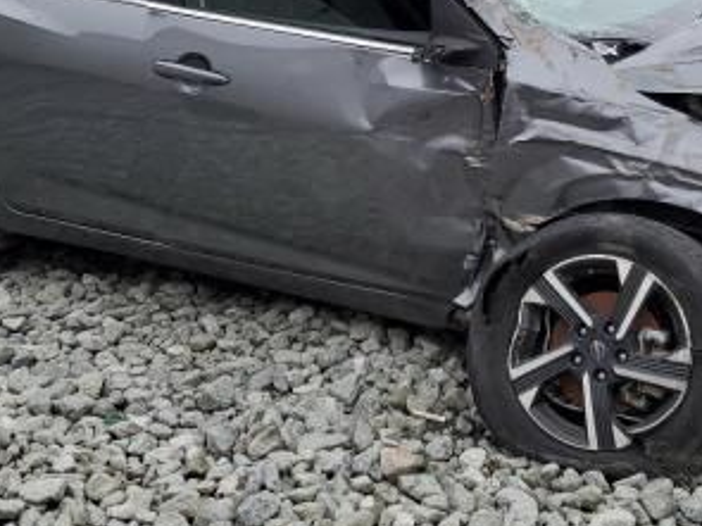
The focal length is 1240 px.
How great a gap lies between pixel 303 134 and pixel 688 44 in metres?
1.14

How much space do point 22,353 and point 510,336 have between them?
1.70 m

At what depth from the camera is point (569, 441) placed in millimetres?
3277

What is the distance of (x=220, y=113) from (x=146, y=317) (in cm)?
91

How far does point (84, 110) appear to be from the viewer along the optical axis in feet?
13.5

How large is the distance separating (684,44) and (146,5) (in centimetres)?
170

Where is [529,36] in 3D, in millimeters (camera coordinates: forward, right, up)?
(3327, 486, 616)

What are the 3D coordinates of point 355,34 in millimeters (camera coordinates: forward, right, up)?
(3586, 14, 665)

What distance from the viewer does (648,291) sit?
3082mm

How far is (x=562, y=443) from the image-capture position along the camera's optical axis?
3282 mm

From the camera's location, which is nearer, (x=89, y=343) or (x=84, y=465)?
(x=84, y=465)

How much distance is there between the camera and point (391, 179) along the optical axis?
3536 mm

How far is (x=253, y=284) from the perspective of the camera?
4024 millimetres

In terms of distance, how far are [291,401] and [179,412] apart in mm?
328

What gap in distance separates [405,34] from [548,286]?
0.85 metres

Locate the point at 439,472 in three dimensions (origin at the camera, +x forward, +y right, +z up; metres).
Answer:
(3.36, 0.24, -0.56)

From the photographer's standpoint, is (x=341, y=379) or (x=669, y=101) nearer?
(x=669, y=101)

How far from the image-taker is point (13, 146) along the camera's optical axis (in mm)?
4353

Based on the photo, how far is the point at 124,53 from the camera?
156 inches

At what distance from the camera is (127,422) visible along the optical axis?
369cm
